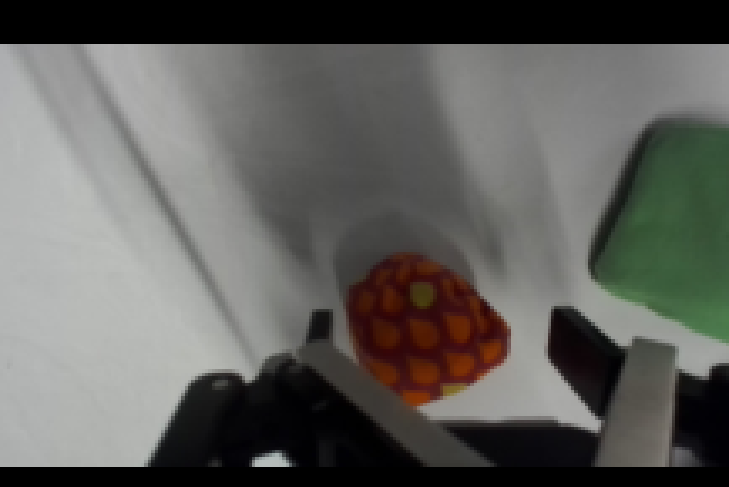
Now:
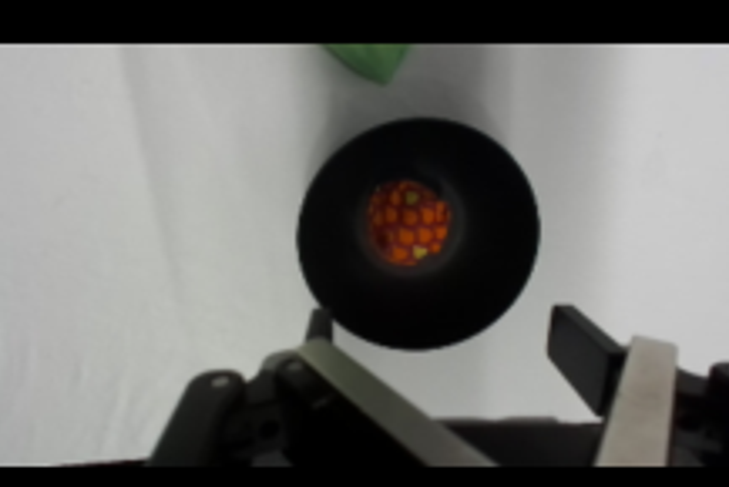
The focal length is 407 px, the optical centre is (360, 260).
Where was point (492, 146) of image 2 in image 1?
out of view
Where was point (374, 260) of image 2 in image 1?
out of view
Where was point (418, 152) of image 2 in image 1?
out of view
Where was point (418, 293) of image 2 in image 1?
out of view
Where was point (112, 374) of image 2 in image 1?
out of view
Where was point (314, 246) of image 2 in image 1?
out of view
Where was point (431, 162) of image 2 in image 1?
out of view
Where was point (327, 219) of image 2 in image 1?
out of view
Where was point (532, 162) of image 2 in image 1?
out of view
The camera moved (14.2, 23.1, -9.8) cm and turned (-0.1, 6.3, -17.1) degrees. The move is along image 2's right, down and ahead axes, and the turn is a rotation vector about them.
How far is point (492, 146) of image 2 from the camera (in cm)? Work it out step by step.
Same point in image 1: out of view, so can't triangulate
Estimated depth ≈ 28.0 cm
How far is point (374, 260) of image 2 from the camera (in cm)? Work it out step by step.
Same point in image 1: out of view, so can't triangulate
Estimated depth ≈ 35.7 cm
